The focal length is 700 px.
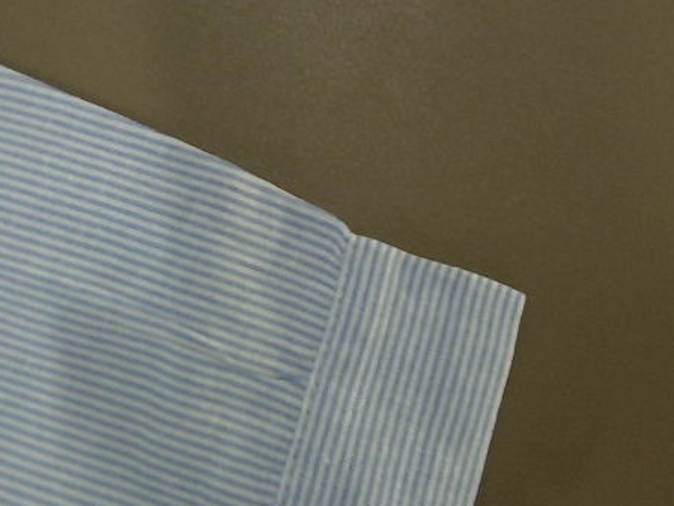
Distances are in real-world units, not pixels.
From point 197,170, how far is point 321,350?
0.054 m

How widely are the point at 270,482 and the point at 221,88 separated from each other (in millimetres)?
97

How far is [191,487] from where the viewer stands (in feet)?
0.552

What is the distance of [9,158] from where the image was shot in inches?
6.88

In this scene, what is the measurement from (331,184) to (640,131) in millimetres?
77

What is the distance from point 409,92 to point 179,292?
0.076m

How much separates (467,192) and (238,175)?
57 mm

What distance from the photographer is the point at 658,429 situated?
0.168m

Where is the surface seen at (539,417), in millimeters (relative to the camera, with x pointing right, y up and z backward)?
(49, -40, -168)

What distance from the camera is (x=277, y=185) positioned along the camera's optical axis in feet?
0.564

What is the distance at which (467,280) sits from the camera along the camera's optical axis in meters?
0.170

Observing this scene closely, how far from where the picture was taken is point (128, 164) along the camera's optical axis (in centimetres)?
17.4

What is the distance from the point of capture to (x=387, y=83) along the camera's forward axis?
173 millimetres

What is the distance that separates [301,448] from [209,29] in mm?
106

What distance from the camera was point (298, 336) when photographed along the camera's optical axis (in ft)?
0.560

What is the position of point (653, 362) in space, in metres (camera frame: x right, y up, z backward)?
(0.076, -0.026, -0.169)

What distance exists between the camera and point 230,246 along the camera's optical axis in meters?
0.172

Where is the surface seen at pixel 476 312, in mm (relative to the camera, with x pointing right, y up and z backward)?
(34, -14, -169)
